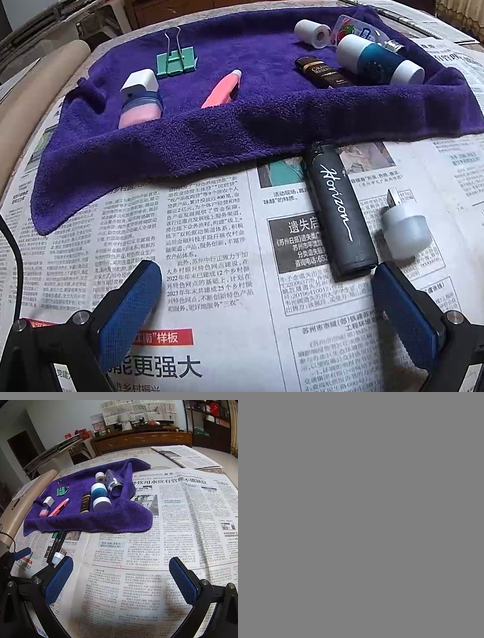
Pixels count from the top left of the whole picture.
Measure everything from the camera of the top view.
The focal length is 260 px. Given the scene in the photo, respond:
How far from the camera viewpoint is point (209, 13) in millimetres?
400

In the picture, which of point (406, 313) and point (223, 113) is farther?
point (223, 113)

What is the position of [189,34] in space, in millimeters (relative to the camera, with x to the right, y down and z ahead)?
(-68, -194, 261)

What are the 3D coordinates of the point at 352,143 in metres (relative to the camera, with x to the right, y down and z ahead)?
(0.072, -0.035, 0.156)

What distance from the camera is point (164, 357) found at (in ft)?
0.327

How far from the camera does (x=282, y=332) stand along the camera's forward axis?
0.101 metres

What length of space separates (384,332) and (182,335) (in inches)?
3.67

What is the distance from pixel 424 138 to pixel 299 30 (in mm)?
175

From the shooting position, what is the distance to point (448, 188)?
12.5cm

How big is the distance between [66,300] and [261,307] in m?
0.119

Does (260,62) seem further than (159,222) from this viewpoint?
Yes

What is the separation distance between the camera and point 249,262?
0.122 metres

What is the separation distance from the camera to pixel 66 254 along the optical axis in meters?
0.139

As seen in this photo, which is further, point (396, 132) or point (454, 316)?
point (396, 132)

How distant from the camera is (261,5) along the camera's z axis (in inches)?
15.64

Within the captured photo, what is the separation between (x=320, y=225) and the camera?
0.128 metres

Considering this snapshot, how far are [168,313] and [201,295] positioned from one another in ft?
0.063
